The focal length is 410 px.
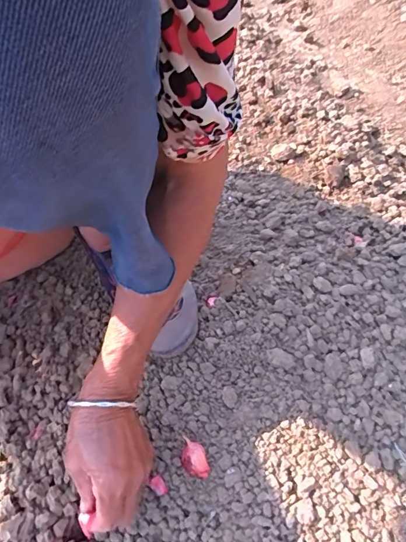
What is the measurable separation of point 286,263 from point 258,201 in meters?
0.123

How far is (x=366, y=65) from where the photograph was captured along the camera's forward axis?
0.821m

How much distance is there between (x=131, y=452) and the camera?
0.353m

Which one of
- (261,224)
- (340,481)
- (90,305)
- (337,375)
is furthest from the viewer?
(261,224)

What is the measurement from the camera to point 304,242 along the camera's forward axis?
0.563 meters

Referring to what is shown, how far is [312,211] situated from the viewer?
1.905ft

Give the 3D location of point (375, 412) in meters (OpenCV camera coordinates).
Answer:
(0.184, 0.151, 0.440)

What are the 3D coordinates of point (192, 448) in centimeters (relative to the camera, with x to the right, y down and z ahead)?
(-1.0, 17.9, 41.6)

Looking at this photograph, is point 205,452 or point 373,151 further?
point 373,151

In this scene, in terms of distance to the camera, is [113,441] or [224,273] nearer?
[113,441]

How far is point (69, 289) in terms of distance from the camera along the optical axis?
0.525 m

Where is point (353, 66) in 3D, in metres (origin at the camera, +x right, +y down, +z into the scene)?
(0.304, -0.410, 0.828)

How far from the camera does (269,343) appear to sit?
470mm

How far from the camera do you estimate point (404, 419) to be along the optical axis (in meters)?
0.424

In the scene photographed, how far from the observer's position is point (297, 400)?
1.448ft

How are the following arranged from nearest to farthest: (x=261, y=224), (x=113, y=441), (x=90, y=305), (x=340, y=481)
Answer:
(x=113, y=441) → (x=340, y=481) → (x=90, y=305) → (x=261, y=224)

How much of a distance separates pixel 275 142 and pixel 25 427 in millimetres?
538

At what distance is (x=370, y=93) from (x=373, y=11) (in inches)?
9.24

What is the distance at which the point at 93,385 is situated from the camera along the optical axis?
0.364 metres

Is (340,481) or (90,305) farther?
(90,305)

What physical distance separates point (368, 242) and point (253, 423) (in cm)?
28.8

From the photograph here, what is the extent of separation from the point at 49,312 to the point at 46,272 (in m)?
0.063

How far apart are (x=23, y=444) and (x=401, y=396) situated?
16.22 inches
